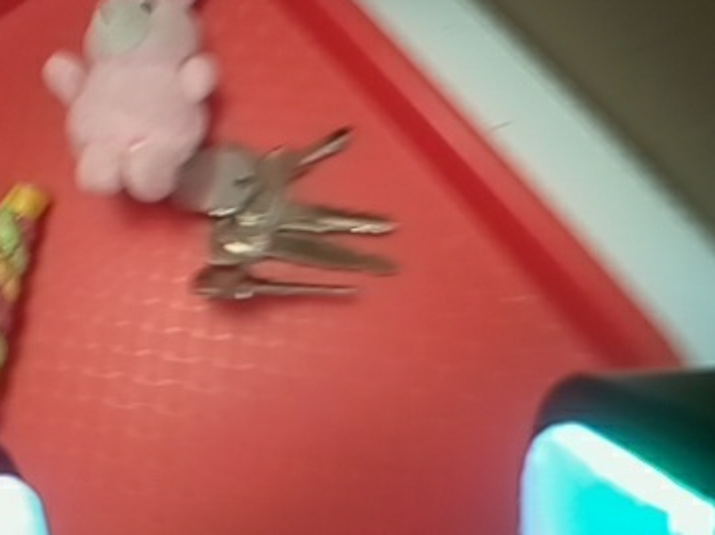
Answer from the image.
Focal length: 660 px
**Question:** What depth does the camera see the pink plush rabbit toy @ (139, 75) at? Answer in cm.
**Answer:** Maybe 19.4 centimetres.

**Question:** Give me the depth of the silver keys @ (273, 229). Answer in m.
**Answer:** 0.213 metres, roughly.

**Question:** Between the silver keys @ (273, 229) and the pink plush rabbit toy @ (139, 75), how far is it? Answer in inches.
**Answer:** About 2.5 inches apart.

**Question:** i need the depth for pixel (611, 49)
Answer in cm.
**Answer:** 21.7 centimetres or so.

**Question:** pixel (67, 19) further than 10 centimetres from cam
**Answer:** Yes.

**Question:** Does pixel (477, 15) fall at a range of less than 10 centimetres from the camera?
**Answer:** No.

